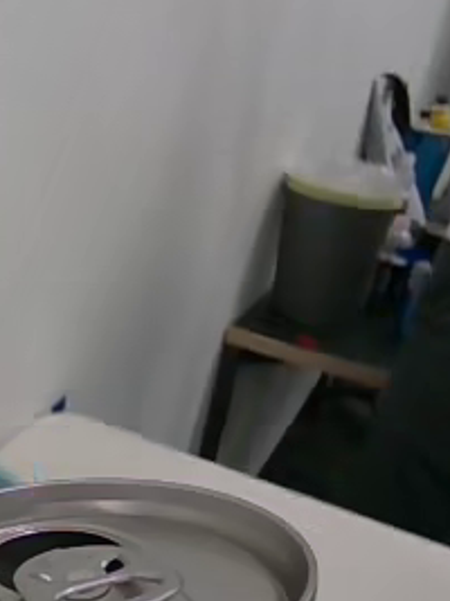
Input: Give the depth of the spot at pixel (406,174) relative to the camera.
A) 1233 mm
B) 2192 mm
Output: B
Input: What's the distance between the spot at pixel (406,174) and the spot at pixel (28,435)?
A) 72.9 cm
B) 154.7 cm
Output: B
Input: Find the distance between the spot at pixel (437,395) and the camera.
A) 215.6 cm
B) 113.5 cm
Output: B
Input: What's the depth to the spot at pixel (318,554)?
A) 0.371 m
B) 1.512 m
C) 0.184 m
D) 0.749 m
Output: D
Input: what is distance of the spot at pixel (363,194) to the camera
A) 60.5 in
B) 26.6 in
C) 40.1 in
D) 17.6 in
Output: A
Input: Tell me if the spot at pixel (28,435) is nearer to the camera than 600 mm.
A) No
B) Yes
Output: A
